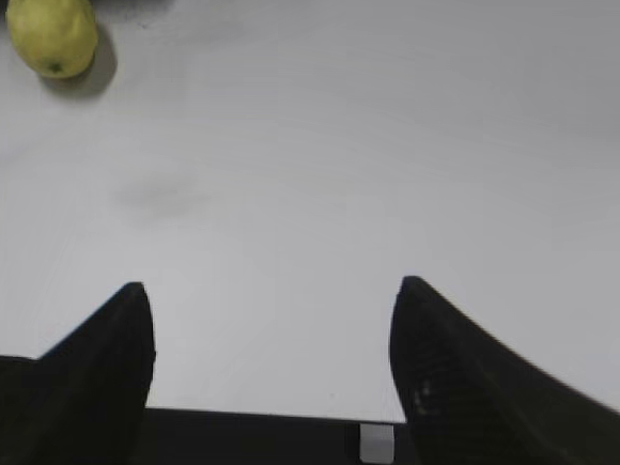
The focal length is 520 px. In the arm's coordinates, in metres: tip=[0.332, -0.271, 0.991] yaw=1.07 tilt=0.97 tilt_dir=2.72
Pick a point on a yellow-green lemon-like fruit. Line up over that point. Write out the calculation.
Yellow-green lemon-like fruit: pixel (50, 15)
Spot straight below the gripper: (308, 445)
Error right in the image ≈ -0.164 m
Error up in the image ≈ 0.271 m
Image right, in the arm's axes = (cos(yaw), sin(yaw)) = (cos(1.07), sin(1.07)) = (0.480, 0.877)
Image up, in the arm's axes = (-sin(yaw), cos(yaw)) = (-0.877, 0.480)
Move = error right * image right + error up * image up = -0.164 * (0.480, 0.877) + 0.271 * (-0.877, 0.480) = (-0.316, -0.014) m
Goal = tip + move = (0.332, -0.271) + (-0.316, -0.014) = (0.016, -0.285) m
Distance to move = sqrt((-0.316)^2 + (-0.014)^2) = 0.316 m
Lined up already (within 0.02 m)? 0.316 >= 0.02, so no
